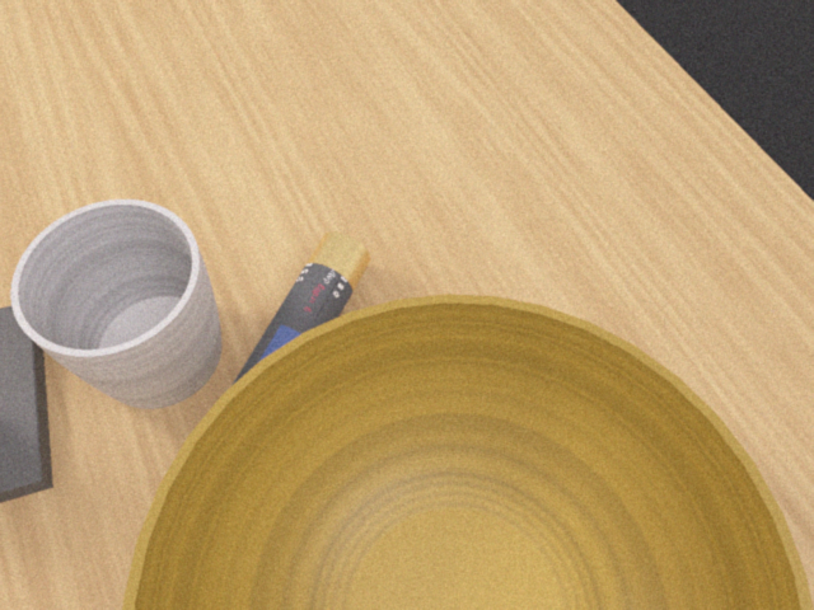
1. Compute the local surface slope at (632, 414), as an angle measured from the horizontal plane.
68 degrees.
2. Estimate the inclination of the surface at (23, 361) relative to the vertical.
90 degrees.
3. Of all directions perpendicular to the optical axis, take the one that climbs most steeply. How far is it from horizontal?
30 degrees.
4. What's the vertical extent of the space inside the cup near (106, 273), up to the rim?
52 mm.
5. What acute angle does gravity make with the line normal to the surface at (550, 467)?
37 degrees.
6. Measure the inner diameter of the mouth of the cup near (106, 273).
54 mm.
